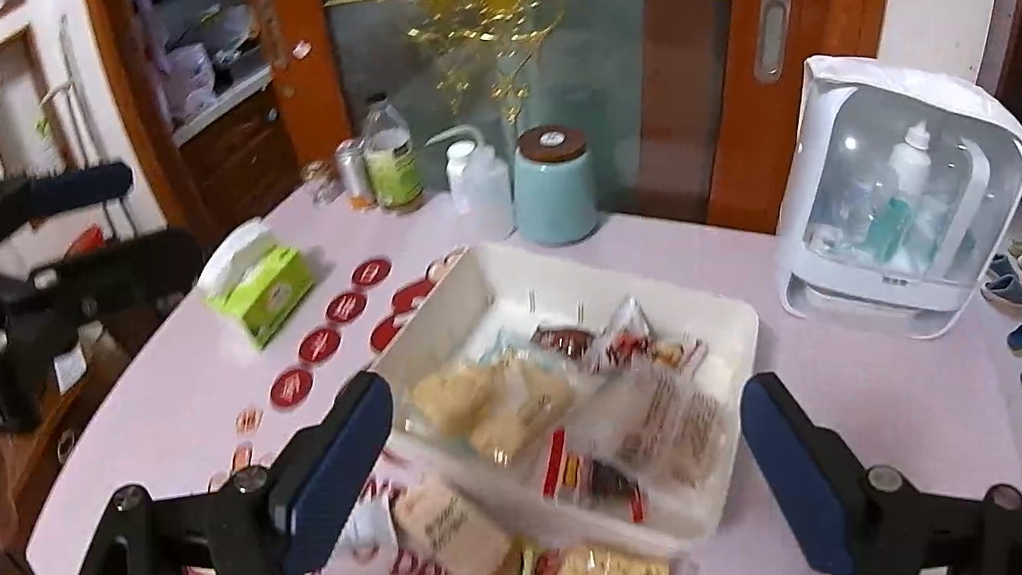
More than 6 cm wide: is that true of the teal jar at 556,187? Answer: Yes.
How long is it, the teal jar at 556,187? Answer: 16.3 cm.
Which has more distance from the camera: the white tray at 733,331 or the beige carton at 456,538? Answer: The white tray.
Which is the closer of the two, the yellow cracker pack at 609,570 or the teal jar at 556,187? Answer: The yellow cracker pack.
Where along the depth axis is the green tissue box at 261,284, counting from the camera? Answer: 52.4 cm.
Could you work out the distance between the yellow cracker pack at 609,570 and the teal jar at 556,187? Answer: 43.7 cm.
